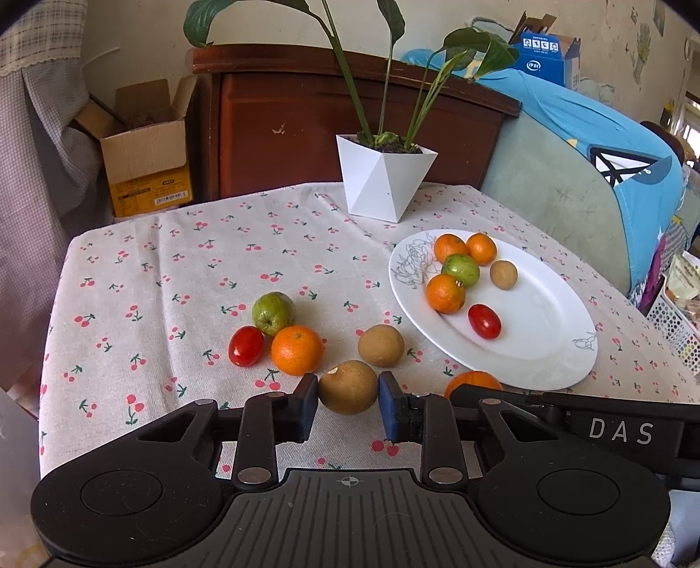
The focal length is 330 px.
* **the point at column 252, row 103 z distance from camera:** 0.278 m
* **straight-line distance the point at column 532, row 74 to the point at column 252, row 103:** 0.569 m
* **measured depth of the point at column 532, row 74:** 0.466 m
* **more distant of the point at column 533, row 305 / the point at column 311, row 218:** The point at column 311, row 218
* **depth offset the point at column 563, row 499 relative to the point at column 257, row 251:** -0.227 m
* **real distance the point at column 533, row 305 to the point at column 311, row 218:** 0.240 m
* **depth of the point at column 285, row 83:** 0.275 m
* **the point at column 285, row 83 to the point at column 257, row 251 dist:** 0.180 m
